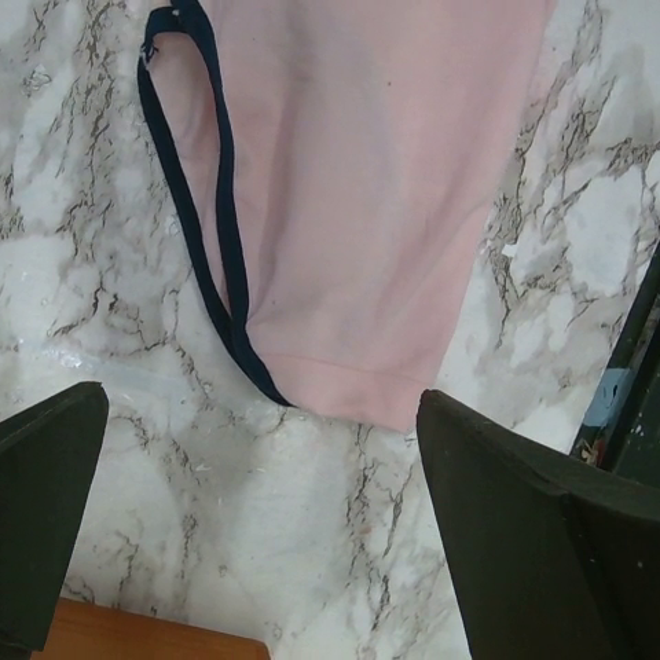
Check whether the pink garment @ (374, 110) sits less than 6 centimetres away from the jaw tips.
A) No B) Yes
A) No
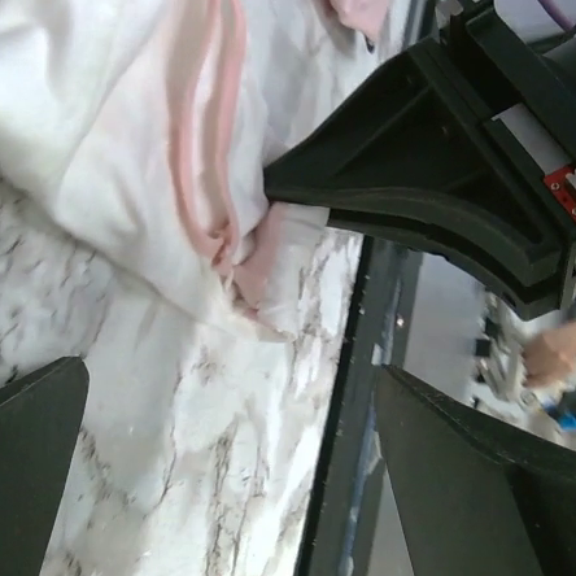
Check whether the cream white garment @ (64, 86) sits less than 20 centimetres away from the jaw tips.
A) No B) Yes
B) Yes
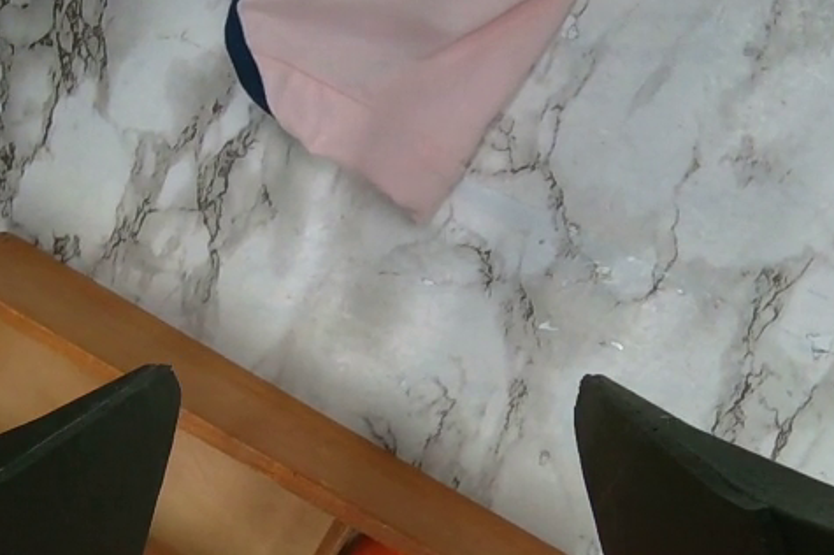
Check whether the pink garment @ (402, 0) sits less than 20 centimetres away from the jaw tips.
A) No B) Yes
B) Yes
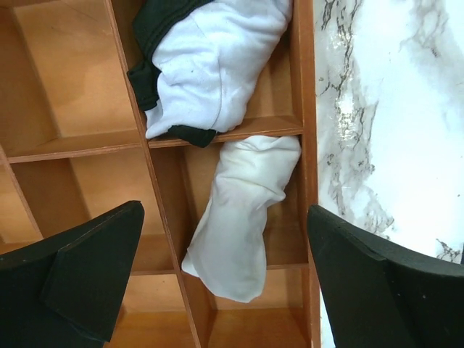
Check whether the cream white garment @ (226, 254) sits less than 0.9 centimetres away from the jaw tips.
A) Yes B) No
B) No
